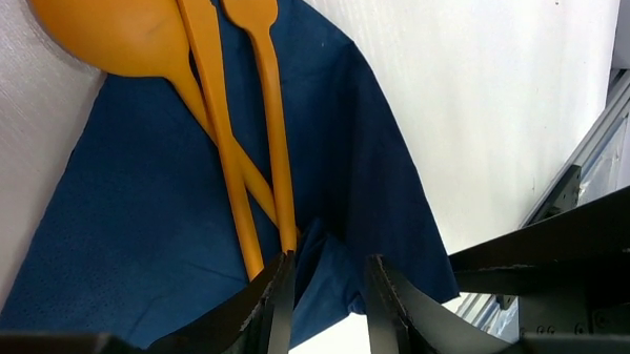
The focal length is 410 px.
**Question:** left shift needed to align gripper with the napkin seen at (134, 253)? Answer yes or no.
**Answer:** Yes.

